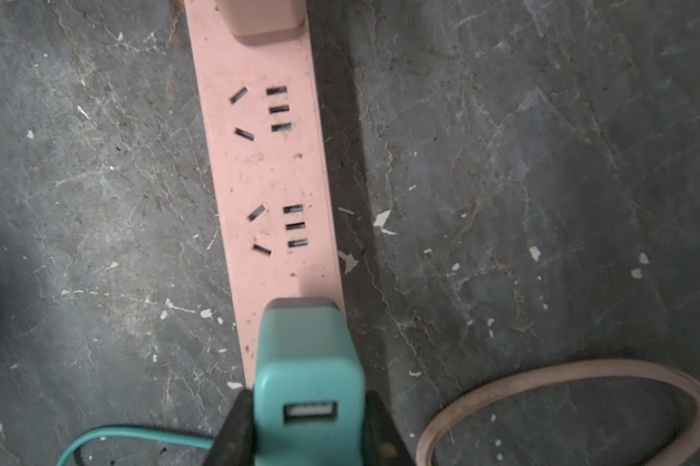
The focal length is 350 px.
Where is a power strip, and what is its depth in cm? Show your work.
Location: (258, 98)
Edges: (208, 146), (320, 128)
Apparent span = √((320 − 208)² + (146 − 128)²) = 113 px
Real span ≈ 4.2 cm
Distance from the camera = focal length × real span ÷ apparent span = 350 × 4.2 ÷ 113 = 13.0 cm
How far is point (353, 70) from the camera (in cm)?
15.6
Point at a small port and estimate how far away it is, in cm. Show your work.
Location: (321, 410)
Edges: (283, 414), (337, 410)
Apparent span = √((337 − 283)² + (414 − 410)²) = 54 px
Real span ≈ 1.2 cm
Distance from the camera = focal length × real span ÷ apparent span = 350 × 1.2 ÷ 54 = 7.8 cm
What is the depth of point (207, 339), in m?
0.170
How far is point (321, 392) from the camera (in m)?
0.078
